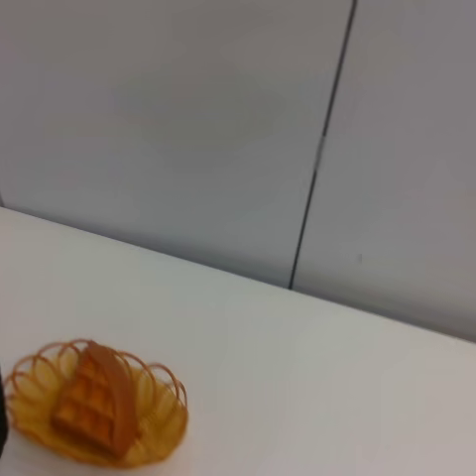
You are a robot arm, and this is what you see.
Does the waffle fit in 120 mm of space side to side?

Yes

Find the distance between the waffle and the camera.

551 mm

How far away does the basket sit from the point where this was shot?

584 mm

